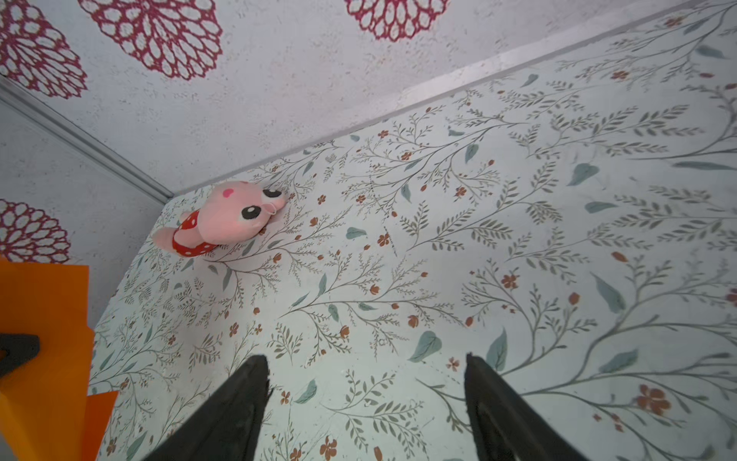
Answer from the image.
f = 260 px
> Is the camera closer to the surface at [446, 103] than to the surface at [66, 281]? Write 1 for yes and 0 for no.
0
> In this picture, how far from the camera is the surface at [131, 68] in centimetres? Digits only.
46.3
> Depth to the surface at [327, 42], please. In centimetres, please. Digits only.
41.6
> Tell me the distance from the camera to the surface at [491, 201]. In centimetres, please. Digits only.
29.0
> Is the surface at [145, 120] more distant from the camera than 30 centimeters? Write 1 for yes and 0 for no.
1
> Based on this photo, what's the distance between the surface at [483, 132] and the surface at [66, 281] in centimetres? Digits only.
47.4
